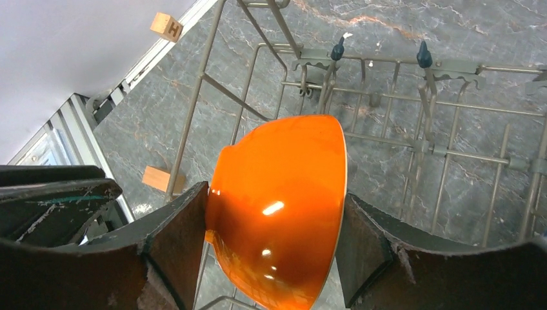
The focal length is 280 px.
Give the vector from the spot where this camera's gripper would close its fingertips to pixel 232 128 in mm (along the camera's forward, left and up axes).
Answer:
(220, 51, 53)

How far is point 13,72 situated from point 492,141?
0.616 metres

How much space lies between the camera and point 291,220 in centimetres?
11.3

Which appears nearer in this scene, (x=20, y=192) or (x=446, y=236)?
(x=20, y=192)

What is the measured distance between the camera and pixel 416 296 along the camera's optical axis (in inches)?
2.38

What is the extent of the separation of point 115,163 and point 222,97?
0.205 meters

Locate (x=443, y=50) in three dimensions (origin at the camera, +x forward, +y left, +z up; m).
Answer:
(0.293, -0.182, 0.112)

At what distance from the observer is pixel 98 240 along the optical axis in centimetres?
7.3

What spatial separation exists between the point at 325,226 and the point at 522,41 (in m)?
0.308

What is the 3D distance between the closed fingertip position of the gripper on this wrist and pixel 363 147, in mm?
191

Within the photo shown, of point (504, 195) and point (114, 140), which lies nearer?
point (504, 195)

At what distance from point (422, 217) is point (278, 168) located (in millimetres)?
226

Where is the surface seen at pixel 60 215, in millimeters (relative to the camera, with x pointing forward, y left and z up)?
(157, 120, -34)

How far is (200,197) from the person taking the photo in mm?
123

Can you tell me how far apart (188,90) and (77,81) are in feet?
0.743

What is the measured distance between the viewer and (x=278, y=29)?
14.37 inches

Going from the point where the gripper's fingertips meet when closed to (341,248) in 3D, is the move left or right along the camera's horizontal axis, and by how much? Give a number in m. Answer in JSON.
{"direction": "right", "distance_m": 0.030}

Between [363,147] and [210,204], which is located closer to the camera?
[210,204]

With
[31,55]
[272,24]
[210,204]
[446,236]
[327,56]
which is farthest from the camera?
[31,55]

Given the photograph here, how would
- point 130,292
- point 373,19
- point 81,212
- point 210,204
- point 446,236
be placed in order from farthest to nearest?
point 373,19 > point 446,236 > point 81,212 > point 210,204 > point 130,292

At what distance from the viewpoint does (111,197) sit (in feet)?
0.588

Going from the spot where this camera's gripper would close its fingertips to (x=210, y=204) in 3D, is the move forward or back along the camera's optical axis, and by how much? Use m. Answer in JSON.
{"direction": "back", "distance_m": 0.019}

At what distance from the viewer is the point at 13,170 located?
0.527ft

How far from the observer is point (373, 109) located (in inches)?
12.21

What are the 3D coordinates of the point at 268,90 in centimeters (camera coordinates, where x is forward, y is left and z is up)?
(35.8, 0.5, 8.5)

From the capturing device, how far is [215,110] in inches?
15.06

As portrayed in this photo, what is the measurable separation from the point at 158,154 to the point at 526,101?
0.436 meters
